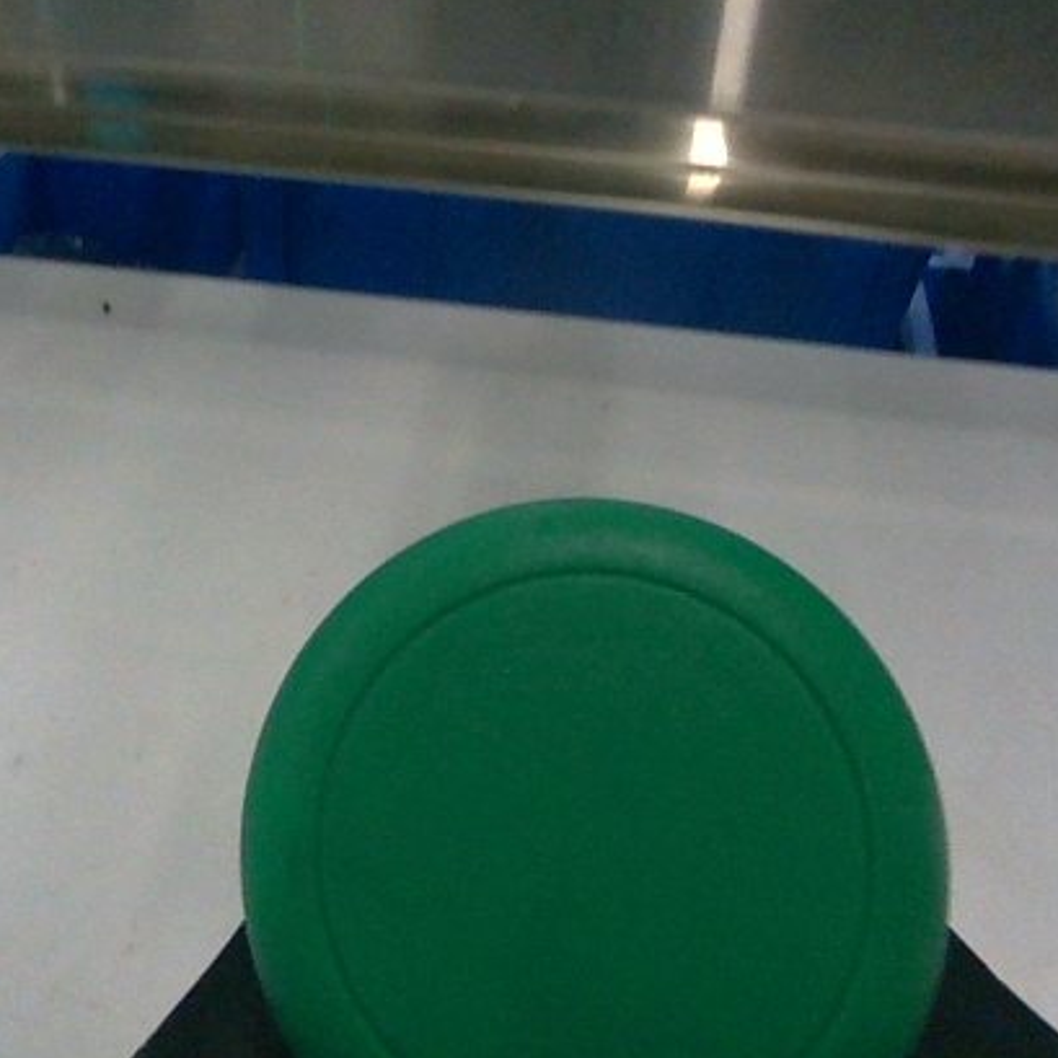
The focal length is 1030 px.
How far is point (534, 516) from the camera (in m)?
0.069
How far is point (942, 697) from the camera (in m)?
0.307
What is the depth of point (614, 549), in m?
0.067
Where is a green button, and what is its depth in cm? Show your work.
Pixel: (598, 810)
Edges: (247, 801), (940, 801)
Span in pixels = 940 − 247 = 693 px
Physical span ≈ 4.4 cm
Depth = focal length × physical span ÷ span in pixels = 1030 × 4.4 ÷ 693 = 6.5 cm
